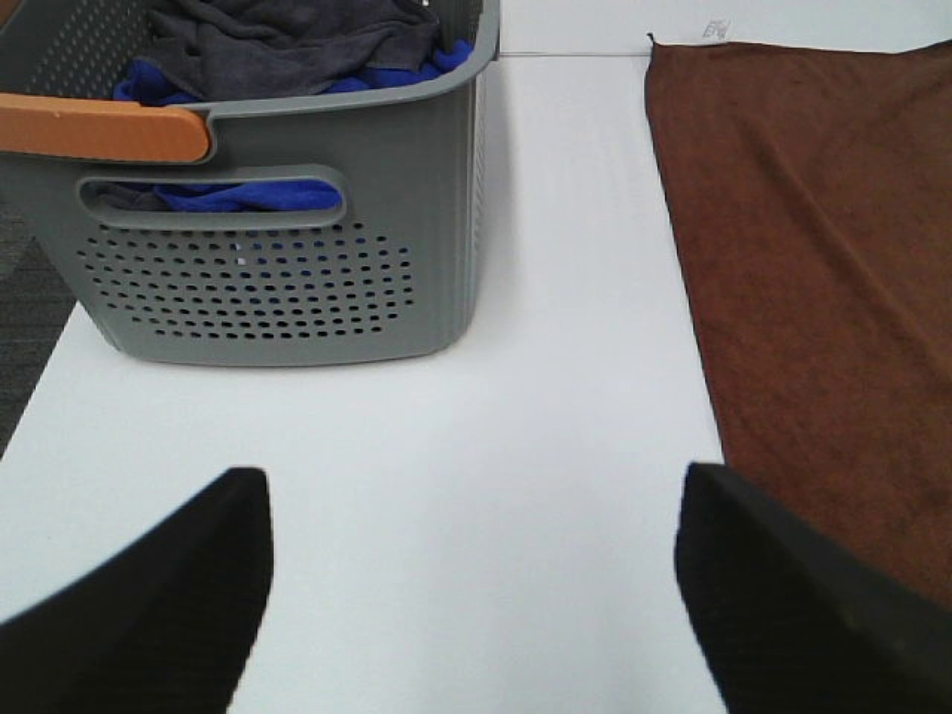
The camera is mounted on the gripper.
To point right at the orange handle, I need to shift 14.8 cm to the left and 4.0 cm up.
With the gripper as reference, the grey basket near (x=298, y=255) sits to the left.
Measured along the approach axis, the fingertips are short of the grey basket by 25.5 cm.
